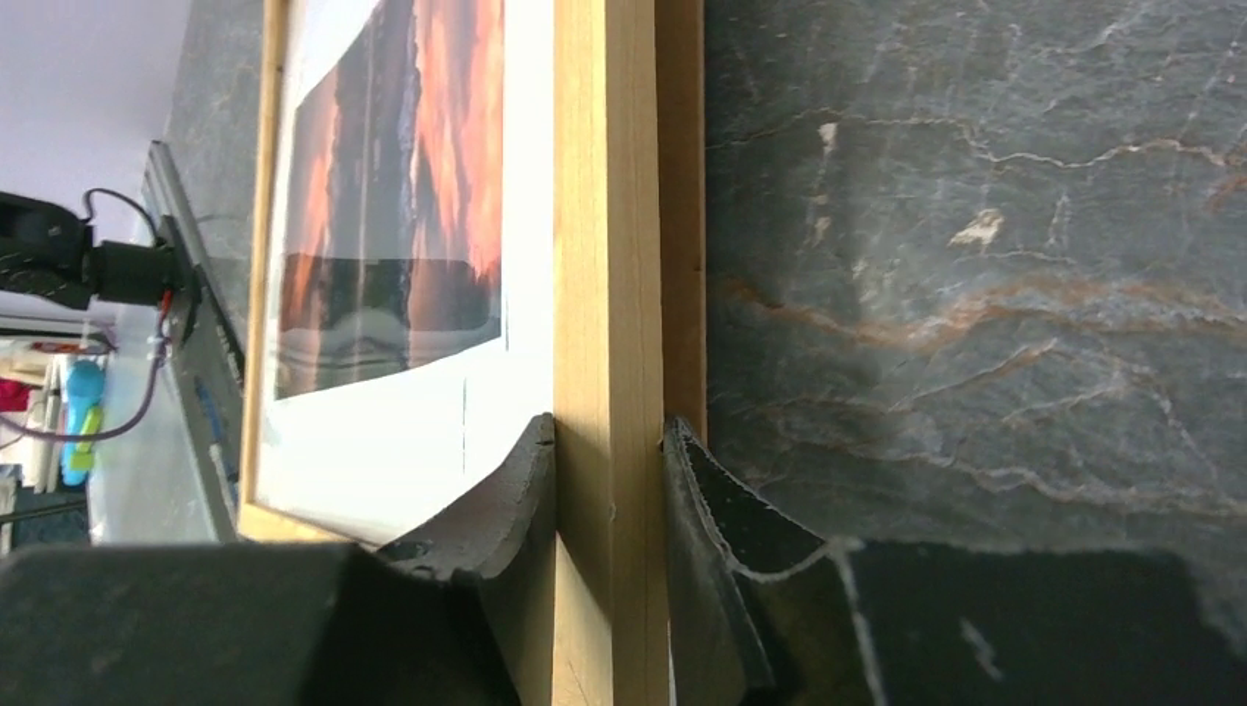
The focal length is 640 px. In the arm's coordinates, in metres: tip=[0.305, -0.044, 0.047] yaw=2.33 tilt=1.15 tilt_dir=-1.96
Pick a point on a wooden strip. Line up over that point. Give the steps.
Wooden strip: pixel (608, 305)
Going straight down, the gripper lands at: (726, 427)
Offset right in the picture ≈ 0.014 m, ignoring height (the point only appears left of the landing spot because of the viewpoint)
Offset up in the picture ≈ 0.025 m
Picture right, in the arm's axes = (cos(yaw), sin(yaw)) = (cos(2.33), sin(2.33)) = (-0.688, 0.725)
Picture up, in the arm's axes = (-sin(yaw), cos(yaw)) = (-0.725, -0.688)
Move = offset right * picture right + offset up * picture up = 0.014 * (-0.688, 0.725) + 0.025 * (-0.725, -0.688) = (-0.028, -0.007) m
New position = tip + move = (0.305, -0.044) + (-0.028, -0.007) = (0.277, -0.051) m
Distance to move = sqrt((-0.028)^2 + (-0.007)^2) = 0.029 m
Lined up to begin with (within 0.02 m)? 0.029 >= 0.02, so no
